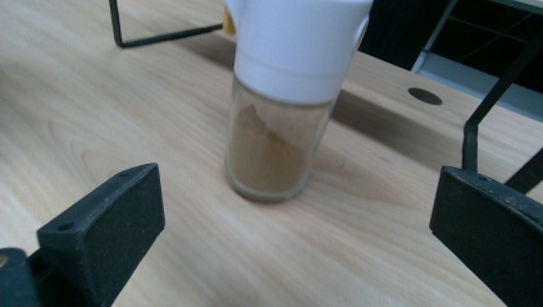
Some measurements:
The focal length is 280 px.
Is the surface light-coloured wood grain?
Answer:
Yes, it's pale wood grain.
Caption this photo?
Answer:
A white-topped clear container of brown powder stands on a wooden surface between two dark gripper fingers.
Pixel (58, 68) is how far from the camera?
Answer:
The depth of pixel (58, 68) is 20.9 cm.
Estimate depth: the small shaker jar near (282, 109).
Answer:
From the lens, the small shaker jar near (282, 109) is about 11.0 cm away.
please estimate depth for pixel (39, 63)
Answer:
The depth of pixel (39, 63) is 21.1 cm.
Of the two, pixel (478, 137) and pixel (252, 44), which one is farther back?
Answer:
Between pixel (252, 44) and pixel (478, 137), the one that lies farther from the camera is pixel (478, 137).
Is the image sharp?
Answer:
No, the photo looks somewhat soft and blurry.
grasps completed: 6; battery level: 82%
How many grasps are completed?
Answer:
6 grasps have been completed.
